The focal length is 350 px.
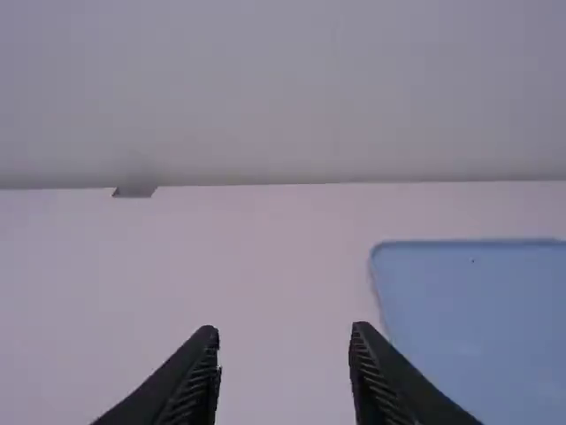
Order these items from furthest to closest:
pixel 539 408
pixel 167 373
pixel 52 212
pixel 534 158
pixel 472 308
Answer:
pixel 534 158
pixel 52 212
pixel 472 308
pixel 539 408
pixel 167 373

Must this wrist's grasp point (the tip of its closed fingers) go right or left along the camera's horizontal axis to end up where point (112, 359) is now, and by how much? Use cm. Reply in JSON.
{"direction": "left", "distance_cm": 16.6}

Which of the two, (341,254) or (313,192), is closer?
(341,254)

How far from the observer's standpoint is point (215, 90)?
0.503 meters

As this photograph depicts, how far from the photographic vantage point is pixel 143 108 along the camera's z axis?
1.703ft

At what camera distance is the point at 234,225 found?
49.3 centimetres

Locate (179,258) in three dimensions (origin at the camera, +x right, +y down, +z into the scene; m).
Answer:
(-0.133, 0.054, 0.441)

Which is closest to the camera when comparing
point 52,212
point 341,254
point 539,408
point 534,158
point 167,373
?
point 167,373

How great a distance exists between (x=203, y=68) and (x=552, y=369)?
52.8 cm

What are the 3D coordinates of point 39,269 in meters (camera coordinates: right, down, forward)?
(-0.304, 0.066, 0.426)

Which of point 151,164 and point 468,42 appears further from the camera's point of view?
point 151,164

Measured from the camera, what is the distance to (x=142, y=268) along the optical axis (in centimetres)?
42.7

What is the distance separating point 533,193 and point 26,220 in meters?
0.779

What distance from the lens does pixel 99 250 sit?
45.5 centimetres

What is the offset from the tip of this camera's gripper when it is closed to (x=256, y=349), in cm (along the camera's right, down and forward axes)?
(-2.8, 9.6, 24.7)

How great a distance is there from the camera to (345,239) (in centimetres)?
46.6

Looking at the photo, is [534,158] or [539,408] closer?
[539,408]

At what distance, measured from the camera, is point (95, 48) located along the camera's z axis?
18.48 inches

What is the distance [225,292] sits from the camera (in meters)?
0.397

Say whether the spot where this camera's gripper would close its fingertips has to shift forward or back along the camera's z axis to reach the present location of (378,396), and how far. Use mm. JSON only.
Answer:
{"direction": "back", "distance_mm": 31}

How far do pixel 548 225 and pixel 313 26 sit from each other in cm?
42.6

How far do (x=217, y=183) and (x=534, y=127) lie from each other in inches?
20.12

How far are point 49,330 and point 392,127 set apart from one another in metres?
0.516

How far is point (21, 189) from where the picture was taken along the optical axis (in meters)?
0.603

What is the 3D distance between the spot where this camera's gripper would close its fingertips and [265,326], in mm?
279

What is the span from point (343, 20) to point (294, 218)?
27.0 cm

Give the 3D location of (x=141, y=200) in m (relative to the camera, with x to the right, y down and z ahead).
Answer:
(-0.225, -0.025, 0.544)
